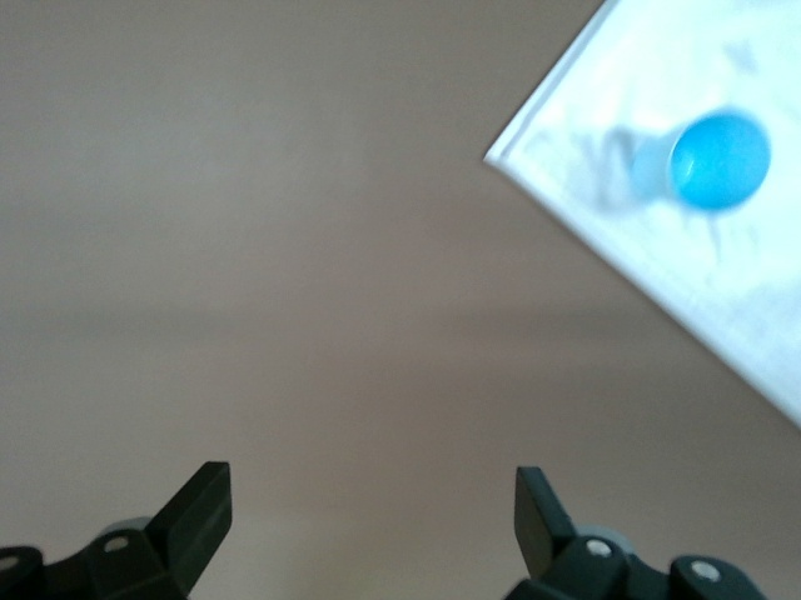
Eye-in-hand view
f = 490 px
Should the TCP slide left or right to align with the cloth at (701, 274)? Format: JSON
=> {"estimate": "right"}
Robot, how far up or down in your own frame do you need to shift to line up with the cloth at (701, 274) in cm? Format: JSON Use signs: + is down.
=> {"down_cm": -6.6}
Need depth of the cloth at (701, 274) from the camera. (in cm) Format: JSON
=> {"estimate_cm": 44.5}
